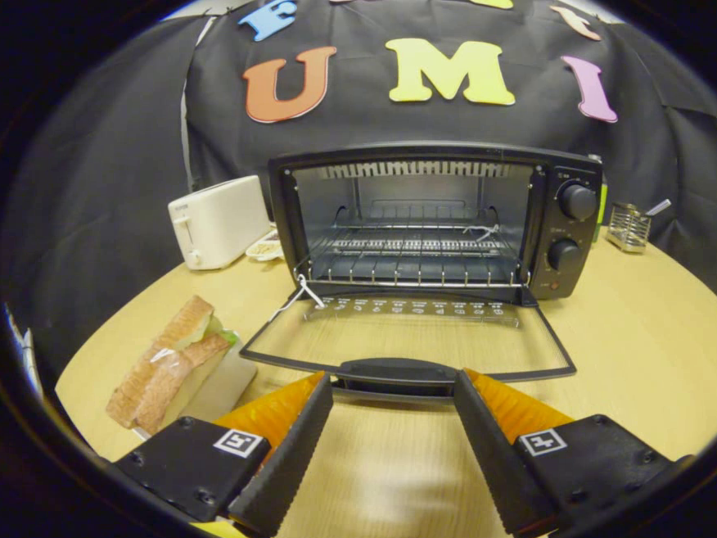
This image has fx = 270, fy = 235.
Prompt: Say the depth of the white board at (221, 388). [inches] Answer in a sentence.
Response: The range from the camera to the white board at (221, 388) is 7.2 in.

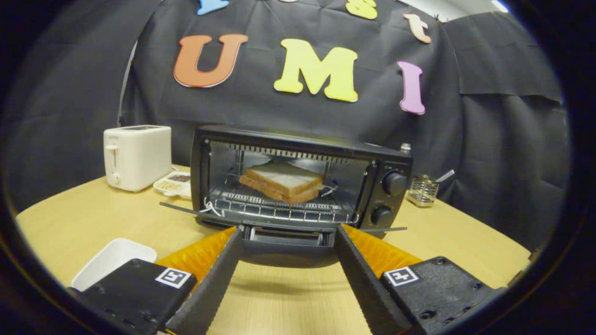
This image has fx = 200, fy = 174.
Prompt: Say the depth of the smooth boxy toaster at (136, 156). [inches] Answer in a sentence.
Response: The range from the camera to the smooth boxy toaster at (136, 156) is 13.3 in.

